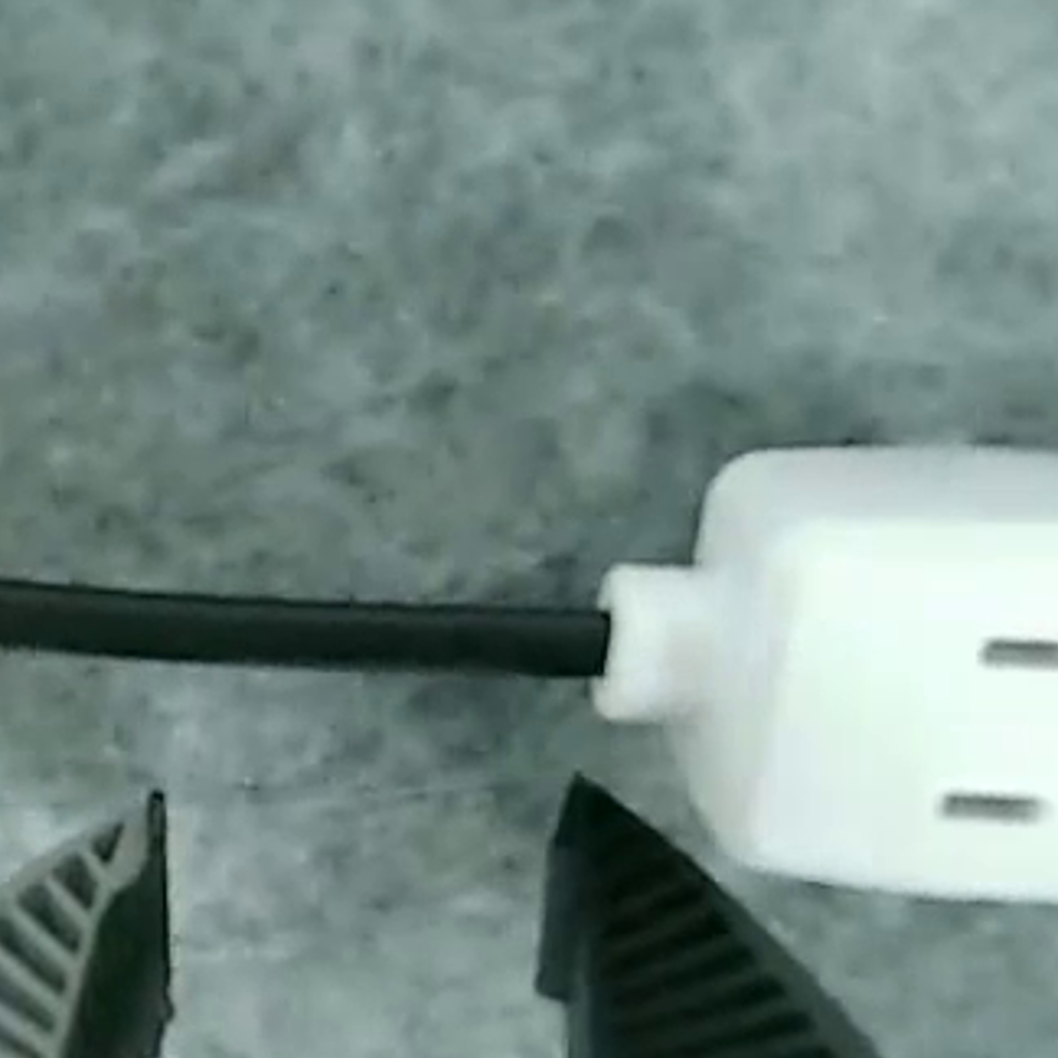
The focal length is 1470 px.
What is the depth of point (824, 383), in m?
0.112
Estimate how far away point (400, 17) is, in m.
0.102
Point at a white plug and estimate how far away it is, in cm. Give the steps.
Location: (1043, 677)
Edges: (987, 895), (1008, 451)
Apparent size = sqrt((1008 - 987)^2 + (895 - 451)^2) = 444 px
True size: about 3.2 cm
Depth = focal length * true size / apparent size = 1470 * 3.2 / 444 = 10.6 cm
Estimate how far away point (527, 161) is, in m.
0.106
